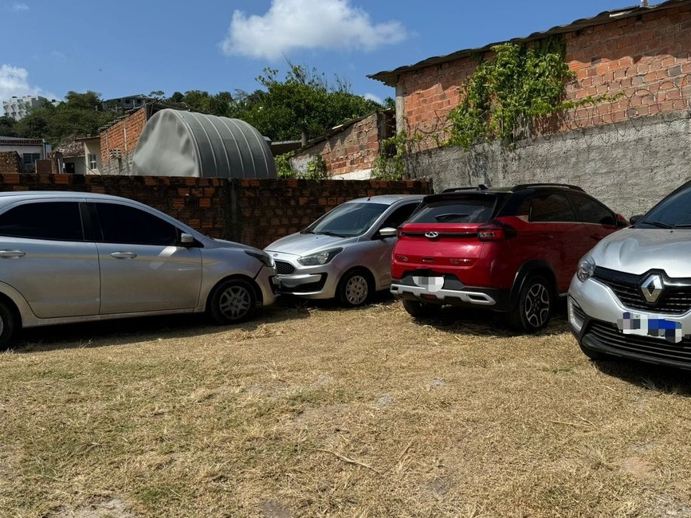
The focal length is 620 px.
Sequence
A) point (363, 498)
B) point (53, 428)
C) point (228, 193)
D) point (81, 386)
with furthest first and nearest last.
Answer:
point (228, 193) > point (81, 386) > point (53, 428) > point (363, 498)

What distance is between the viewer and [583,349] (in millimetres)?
4752

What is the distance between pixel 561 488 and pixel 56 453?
266 cm

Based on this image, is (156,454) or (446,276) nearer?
(156,454)

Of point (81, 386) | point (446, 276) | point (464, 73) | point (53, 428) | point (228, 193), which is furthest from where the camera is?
point (464, 73)

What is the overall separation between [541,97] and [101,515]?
10.0 meters

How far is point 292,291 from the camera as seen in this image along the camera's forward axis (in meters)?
8.03

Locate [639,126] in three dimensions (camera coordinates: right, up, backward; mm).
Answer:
(4418, 1993, -9248)

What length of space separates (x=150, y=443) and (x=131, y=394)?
38.2 inches

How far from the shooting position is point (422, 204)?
692 centimetres

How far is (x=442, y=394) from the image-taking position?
4.38 metres

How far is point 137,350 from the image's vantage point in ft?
19.5

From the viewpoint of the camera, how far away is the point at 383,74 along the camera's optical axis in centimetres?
1336

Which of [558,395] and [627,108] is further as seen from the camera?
[627,108]

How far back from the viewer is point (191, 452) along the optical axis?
11.4 ft

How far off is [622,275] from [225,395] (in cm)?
290

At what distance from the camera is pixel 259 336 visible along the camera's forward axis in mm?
6555

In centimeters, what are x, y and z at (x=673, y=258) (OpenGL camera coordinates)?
(218, 0, -407)

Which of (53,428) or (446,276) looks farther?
(446,276)

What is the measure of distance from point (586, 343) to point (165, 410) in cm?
303

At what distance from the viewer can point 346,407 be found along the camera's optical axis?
415 centimetres

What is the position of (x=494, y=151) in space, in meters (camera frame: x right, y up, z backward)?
(2.73, 1.96, -11.33)

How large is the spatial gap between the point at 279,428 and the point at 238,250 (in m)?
3.80
